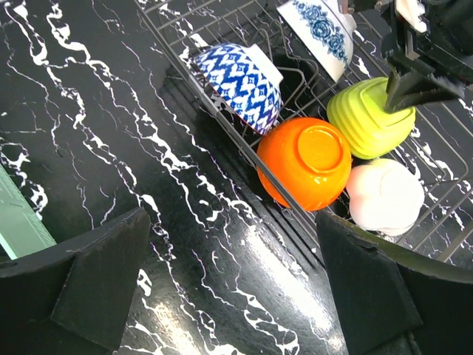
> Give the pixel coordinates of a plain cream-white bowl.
(384, 196)
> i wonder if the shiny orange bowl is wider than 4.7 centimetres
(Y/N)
Y
